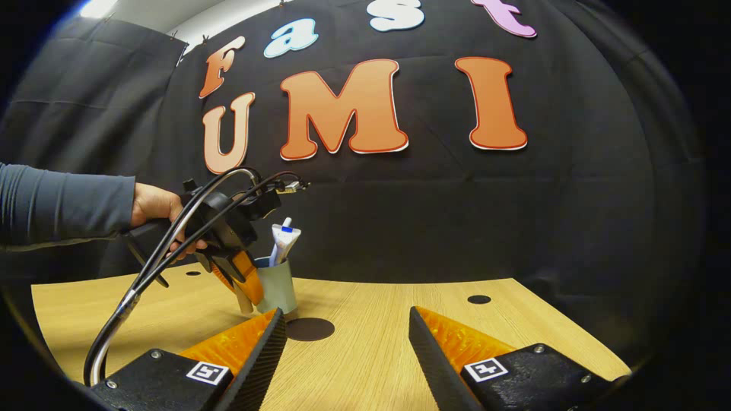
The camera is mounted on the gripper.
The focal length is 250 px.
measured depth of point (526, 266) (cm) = 47
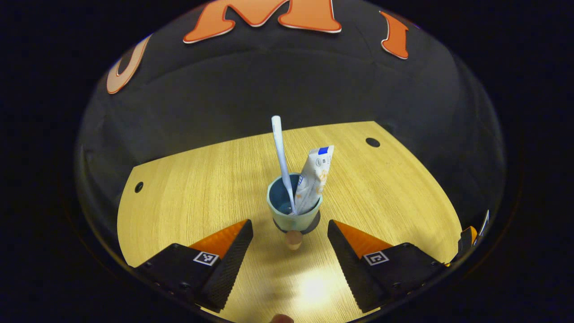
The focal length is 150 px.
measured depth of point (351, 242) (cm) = 9
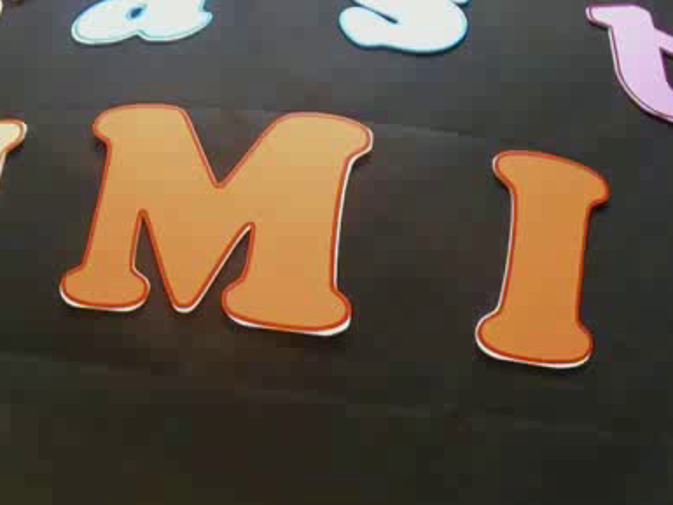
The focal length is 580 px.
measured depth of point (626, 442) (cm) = 54
